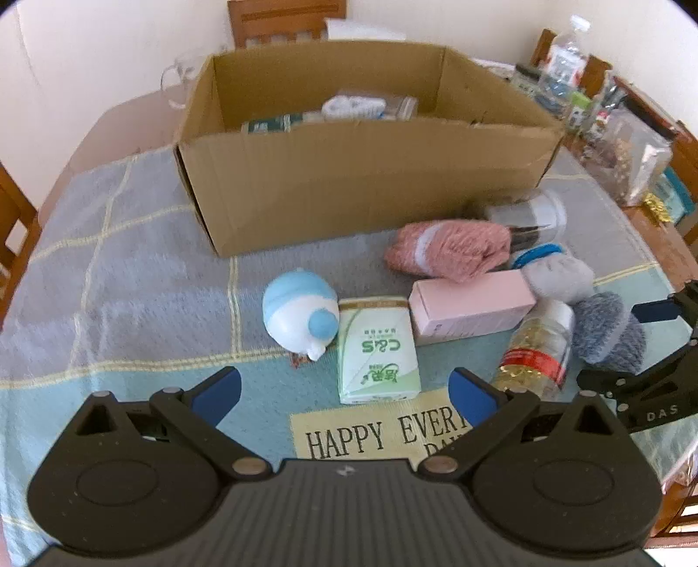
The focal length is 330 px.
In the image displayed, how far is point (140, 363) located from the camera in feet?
0.60

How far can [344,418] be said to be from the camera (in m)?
0.18

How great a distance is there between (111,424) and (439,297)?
0.544 ft

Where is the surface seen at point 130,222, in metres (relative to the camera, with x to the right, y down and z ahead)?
(-0.204, -0.067, 0.254)

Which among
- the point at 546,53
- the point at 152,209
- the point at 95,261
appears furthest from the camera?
the point at 546,53

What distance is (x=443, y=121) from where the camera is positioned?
0.17m

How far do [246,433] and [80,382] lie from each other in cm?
13.4

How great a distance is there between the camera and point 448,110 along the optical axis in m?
0.34

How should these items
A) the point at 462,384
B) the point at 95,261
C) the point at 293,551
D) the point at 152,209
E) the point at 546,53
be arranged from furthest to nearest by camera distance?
the point at 546,53, the point at 152,209, the point at 95,261, the point at 462,384, the point at 293,551

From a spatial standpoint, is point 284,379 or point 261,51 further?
point 261,51

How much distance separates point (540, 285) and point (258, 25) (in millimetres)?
1040

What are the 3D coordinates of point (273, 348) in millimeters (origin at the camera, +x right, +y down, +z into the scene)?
(-45, 34, 197)

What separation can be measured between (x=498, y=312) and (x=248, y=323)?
0.517ft

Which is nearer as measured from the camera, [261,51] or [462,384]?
[462,384]

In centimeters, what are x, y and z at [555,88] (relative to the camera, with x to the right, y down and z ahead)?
(31.8, -31.0, 34.0)

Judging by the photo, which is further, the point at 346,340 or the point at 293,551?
the point at 346,340

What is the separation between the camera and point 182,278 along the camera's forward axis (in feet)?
0.72

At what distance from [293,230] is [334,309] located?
7.9cm

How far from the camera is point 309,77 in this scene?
0.30 m

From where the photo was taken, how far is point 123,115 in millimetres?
415

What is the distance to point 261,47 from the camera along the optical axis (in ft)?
0.85

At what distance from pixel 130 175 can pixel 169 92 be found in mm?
291

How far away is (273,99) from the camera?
0.32 meters
